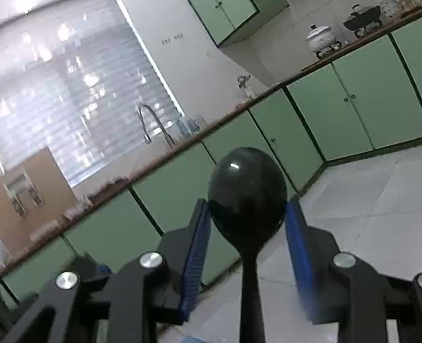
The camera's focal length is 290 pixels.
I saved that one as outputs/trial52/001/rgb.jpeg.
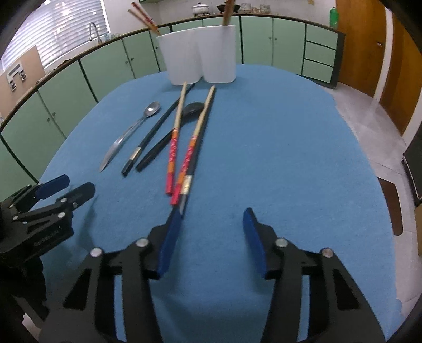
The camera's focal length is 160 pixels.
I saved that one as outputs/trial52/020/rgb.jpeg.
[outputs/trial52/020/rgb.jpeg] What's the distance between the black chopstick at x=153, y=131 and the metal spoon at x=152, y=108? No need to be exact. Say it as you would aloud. seven centimetres
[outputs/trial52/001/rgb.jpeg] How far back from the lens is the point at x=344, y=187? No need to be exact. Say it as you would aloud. one hundred seventy-three centimetres
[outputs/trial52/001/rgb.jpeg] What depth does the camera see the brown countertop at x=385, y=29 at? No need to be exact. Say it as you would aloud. one hundred twenty-four centimetres
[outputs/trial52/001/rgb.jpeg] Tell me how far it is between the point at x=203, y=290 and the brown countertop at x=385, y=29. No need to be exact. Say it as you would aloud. one hundred eighty-three centimetres
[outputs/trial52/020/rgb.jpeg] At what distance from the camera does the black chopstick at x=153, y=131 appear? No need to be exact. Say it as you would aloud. twenty-one centimetres
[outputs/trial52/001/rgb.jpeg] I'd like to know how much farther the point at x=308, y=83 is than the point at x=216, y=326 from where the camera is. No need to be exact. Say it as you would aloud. sixty-three centimetres
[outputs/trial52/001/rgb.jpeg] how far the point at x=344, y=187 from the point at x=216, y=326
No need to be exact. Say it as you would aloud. one hundred eighteen centimetres
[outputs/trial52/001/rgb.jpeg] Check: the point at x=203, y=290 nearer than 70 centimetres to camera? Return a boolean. false
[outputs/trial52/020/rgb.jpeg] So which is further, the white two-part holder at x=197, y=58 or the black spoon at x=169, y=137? the white two-part holder
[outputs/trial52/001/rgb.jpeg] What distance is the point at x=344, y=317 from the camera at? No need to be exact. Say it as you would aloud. seven centimetres
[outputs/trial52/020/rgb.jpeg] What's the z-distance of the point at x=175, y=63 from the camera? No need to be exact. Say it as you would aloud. twenty-seven centimetres
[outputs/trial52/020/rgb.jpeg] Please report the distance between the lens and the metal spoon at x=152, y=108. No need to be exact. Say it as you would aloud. twenty-five centimetres
